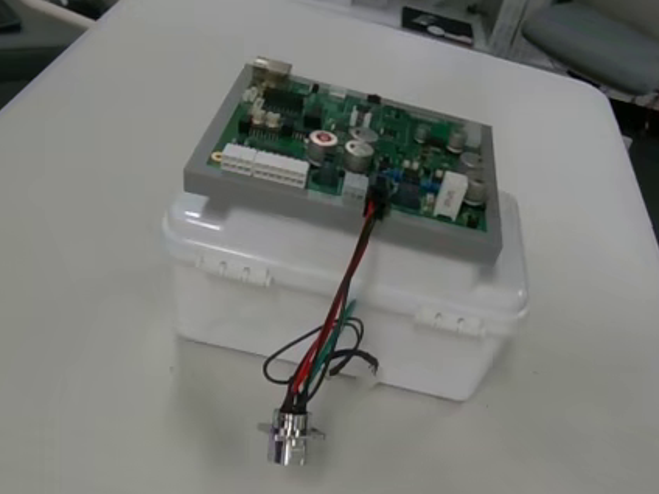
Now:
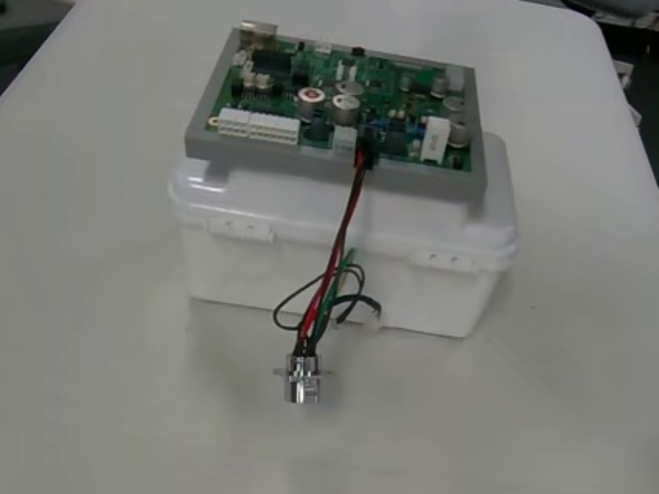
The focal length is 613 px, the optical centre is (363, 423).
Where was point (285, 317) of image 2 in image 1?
[276, 369]
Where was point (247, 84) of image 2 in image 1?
[256, 121]
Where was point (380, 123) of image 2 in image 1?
[393, 173]
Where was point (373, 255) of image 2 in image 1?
[375, 309]
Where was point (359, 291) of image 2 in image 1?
[357, 345]
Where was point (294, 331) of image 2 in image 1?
[284, 385]
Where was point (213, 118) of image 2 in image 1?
[217, 153]
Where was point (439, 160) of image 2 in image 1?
[453, 217]
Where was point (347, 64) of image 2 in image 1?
[361, 110]
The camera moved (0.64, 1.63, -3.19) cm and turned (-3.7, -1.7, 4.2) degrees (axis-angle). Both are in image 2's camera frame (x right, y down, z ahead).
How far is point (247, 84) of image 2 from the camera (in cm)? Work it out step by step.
In image 1: (256, 121)
Lens distortion: small
Without the rotation = (256, 121) rotated by (3.7, 1.7, -4.2) degrees = (247, 80)
Parallax in y = 80 − 84 = -4 px, too small to triangulate
Estimated depth ≈ 41.8 cm
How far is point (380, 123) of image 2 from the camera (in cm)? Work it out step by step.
In image 1: (393, 173)
Lens distortion: small
Without the rotation = (393, 173) rotated by (3.7, 1.7, -4.2) degrees = (392, 123)
Parallax in x = 392 − 380 = 12 px
Pixels from centre = 392 − 363 = 29 px
Depth = (focal length × move right − pixels from centre × move ahead) / parallax = (613 × 0.64 − 29 × (-3.19)) / 12 = (392.32 − (-92.51)) / 12 = 484.83 / 12 = 40.4 cm
